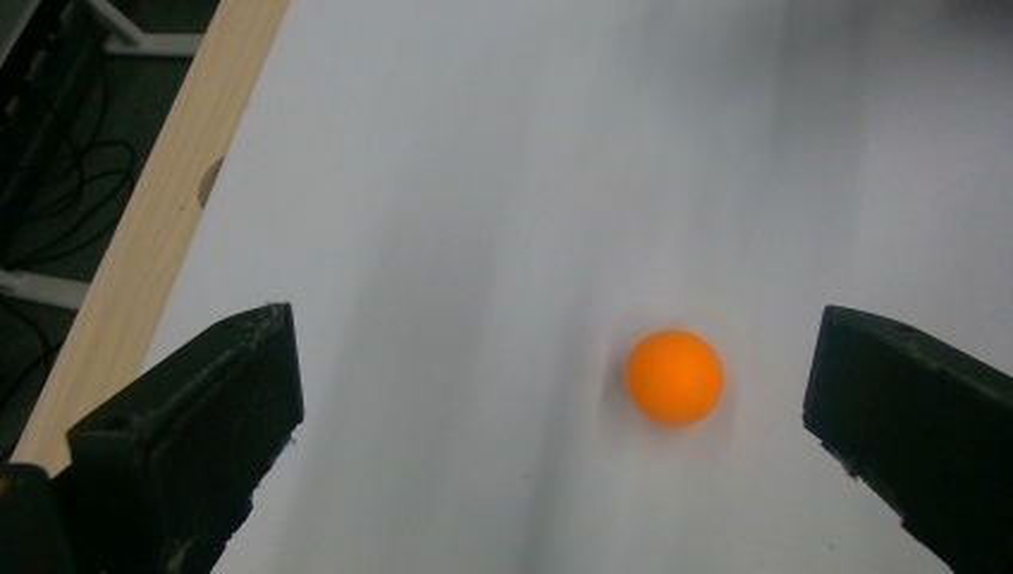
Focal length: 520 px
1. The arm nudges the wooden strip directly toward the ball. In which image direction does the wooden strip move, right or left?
Right
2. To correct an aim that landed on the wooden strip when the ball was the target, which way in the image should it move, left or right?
Right
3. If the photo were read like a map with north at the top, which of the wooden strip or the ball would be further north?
The wooden strip
